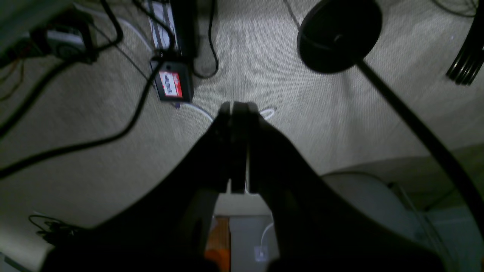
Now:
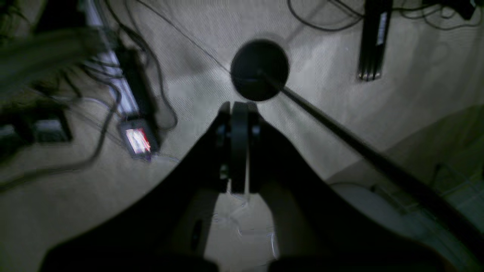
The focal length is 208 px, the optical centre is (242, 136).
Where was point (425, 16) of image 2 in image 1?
out of view
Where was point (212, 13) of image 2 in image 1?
out of view
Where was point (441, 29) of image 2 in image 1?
out of view
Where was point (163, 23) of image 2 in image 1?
out of view
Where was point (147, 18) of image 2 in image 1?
out of view
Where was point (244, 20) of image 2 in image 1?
out of view
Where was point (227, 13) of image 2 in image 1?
out of view
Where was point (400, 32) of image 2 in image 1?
out of view
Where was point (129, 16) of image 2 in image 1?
out of view
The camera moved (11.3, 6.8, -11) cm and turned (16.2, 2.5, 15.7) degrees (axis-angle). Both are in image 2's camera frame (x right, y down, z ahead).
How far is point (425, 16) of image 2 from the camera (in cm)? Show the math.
In image 1: out of view, so can't triangulate
Depth ≈ 32.3 cm
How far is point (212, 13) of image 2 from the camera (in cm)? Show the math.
In image 1: out of view, so can't triangulate
Depth ≈ 30.5 cm
